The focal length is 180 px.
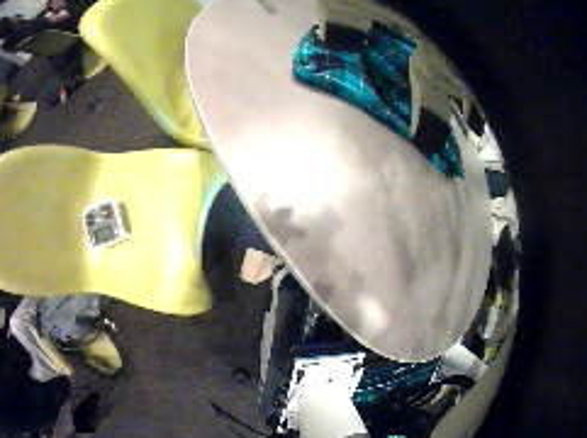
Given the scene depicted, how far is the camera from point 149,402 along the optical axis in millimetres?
604

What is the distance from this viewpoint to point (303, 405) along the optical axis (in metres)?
0.21

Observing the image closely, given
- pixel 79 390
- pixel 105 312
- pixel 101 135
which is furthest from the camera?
pixel 101 135

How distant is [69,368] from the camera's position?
0.19 metres

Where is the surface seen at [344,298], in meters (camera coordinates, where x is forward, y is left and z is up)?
(0.207, -0.063, -0.083)

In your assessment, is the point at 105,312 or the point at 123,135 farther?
the point at 123,135

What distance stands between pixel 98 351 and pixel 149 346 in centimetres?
38.4

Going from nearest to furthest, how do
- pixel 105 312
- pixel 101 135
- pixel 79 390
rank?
pixel 79 390 → pixel 105 312 → pixel 101 135

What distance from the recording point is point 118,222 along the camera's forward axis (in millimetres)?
359

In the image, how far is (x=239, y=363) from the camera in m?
0.88

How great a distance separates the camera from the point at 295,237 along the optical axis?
19.5 centimetres

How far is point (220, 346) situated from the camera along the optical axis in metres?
0.85

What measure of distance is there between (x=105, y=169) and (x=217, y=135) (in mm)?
522

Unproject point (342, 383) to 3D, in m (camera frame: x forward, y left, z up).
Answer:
(0.243, -0.113, -0.247)

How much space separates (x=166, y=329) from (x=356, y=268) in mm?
1113

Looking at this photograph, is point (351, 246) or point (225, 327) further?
point (225, 327)

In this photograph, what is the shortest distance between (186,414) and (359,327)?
61.57 inches

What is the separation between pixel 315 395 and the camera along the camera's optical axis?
0.22 m

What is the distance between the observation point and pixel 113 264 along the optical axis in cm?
35.3

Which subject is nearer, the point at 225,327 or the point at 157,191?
the point at 157,191

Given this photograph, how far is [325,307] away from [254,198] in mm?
139

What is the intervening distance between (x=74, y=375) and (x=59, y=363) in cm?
10.5

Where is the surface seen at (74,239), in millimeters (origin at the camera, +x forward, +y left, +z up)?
(281, 645, -20)
